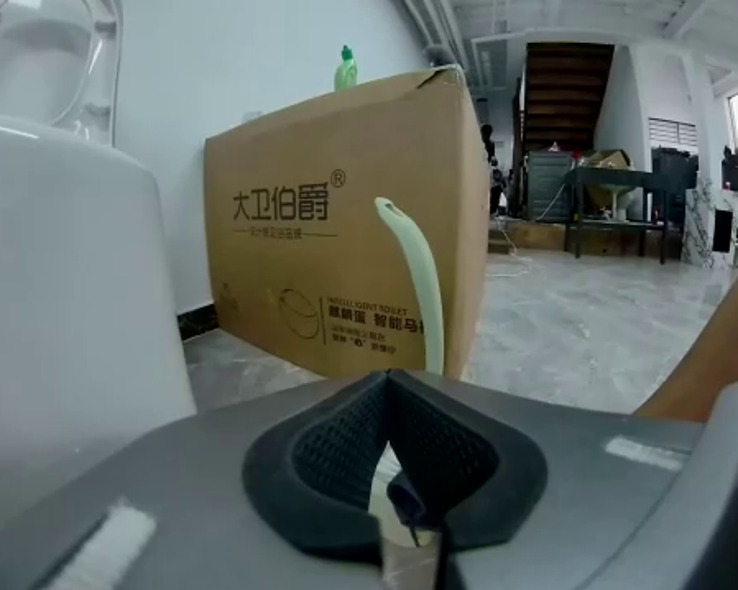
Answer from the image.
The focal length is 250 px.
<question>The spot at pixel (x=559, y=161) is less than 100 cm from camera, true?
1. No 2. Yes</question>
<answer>1</answer>
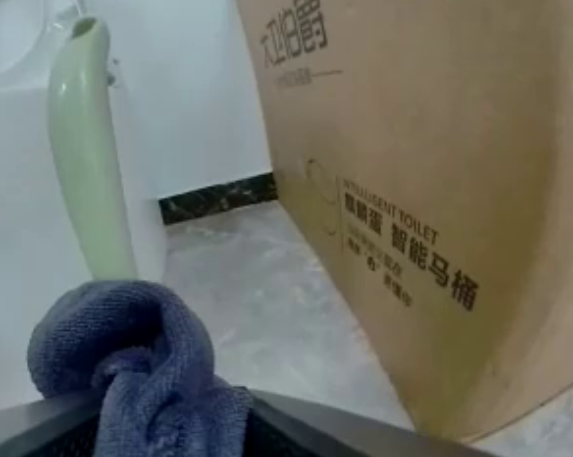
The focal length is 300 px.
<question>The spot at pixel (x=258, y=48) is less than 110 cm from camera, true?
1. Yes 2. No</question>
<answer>1</answer>
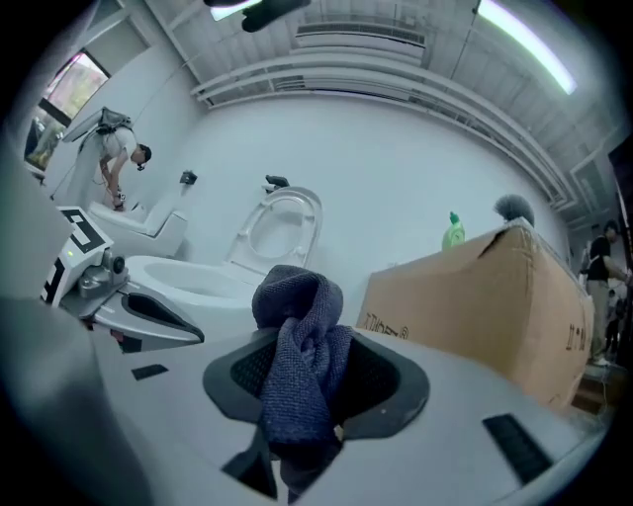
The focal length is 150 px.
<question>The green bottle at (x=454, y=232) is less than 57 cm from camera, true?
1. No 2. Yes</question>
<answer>2</answer>
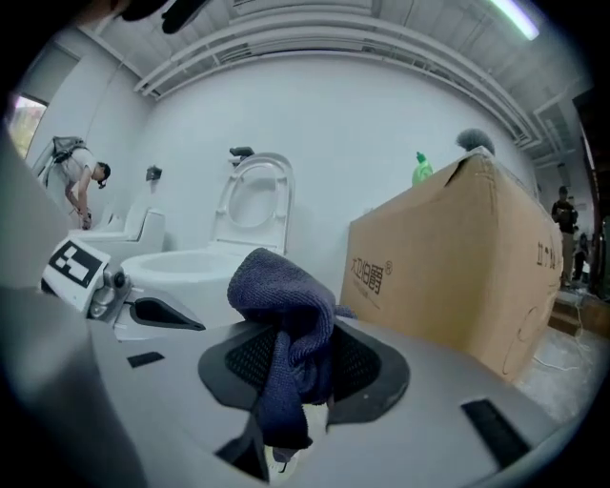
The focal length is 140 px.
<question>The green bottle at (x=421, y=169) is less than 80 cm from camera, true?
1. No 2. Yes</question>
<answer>2</answer>
